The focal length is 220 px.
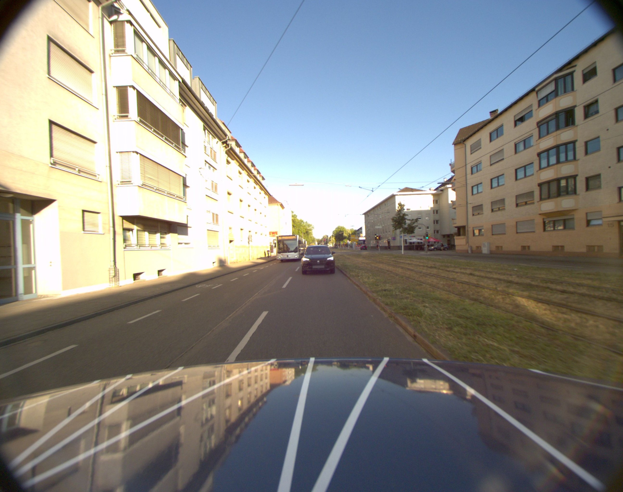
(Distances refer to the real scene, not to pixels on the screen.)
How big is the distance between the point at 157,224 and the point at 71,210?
13.7ft

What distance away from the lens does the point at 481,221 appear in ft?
92.1

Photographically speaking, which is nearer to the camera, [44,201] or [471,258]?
[44,201]

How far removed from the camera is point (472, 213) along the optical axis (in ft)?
97.2

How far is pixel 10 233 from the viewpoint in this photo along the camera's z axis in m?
7.15

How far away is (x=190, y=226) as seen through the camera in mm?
14624

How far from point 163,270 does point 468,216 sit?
35.5 meters

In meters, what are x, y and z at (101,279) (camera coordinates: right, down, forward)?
(-8.18, 1.18, 8.46)

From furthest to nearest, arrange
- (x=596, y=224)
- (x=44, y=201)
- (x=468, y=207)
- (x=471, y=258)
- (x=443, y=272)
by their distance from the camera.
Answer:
(x=468, y=207) → (x=471, y=258) → (x=596, y=224) → (x=443, y=272) → (x=44, y=201)

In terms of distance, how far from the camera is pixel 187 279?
11806 millimetres

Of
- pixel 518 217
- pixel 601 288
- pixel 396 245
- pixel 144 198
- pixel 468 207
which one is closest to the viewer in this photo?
pixel 601 288

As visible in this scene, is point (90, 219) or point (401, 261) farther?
point (401, 261)

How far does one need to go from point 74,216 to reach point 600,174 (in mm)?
30832

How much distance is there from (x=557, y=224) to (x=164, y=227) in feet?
101

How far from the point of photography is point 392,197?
59271 millimetres

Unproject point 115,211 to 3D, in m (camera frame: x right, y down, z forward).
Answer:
(-8.25, -1.53, 9.15)

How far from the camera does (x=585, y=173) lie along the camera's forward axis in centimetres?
1692

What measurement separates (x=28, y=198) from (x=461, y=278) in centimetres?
1620

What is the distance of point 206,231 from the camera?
655 inches

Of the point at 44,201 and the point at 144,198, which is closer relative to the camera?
the point at 44,201

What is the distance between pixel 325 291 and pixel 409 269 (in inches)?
333

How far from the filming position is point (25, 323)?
5.07m

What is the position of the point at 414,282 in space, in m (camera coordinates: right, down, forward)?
(4.53, 1.52, 9.69)
